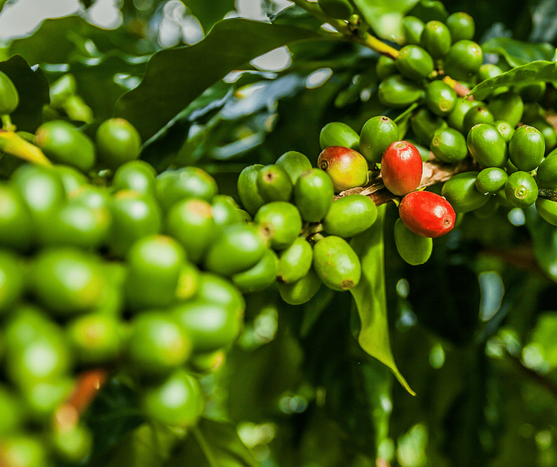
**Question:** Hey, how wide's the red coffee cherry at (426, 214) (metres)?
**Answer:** 0.012 m

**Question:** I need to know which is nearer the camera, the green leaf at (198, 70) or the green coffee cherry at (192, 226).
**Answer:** the green coffee cherry

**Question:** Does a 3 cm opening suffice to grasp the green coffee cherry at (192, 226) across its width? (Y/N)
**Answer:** Y

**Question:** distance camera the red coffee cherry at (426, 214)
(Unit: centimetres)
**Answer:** 18.0 cm

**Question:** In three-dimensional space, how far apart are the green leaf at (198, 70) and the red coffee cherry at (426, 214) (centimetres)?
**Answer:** 9.6 cm

